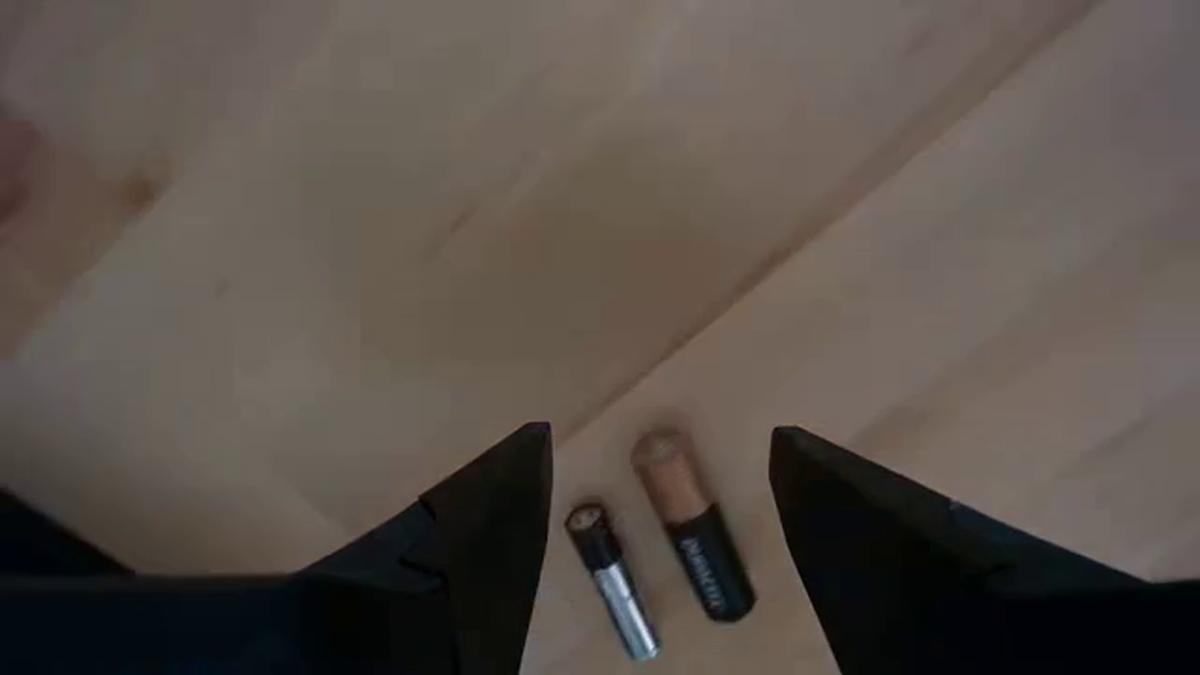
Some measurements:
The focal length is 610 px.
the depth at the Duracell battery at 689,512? About 147 millimeters
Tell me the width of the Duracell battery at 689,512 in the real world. About 14 millimeters
